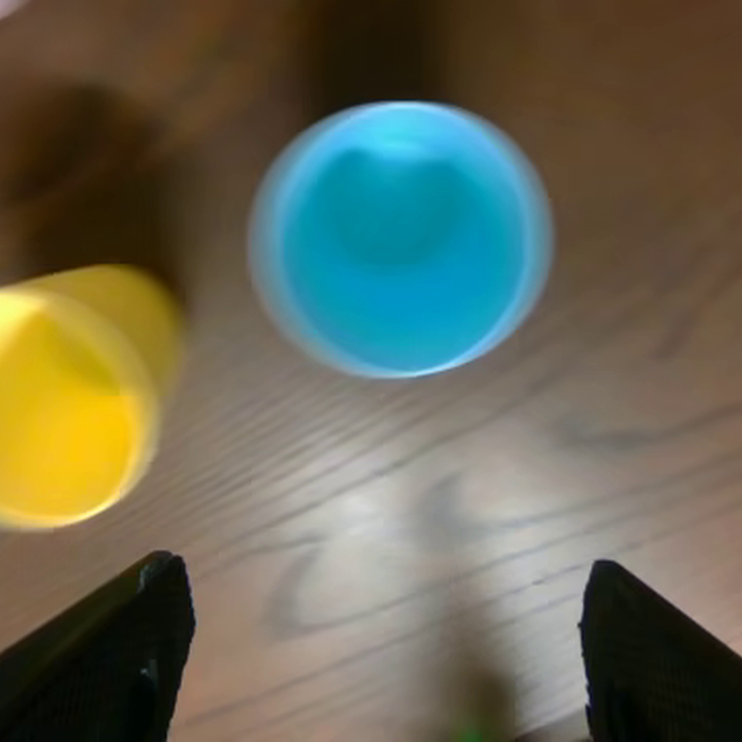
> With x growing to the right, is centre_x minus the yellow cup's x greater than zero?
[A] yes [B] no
[A]
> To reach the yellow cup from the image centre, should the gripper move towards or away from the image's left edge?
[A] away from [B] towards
[B]
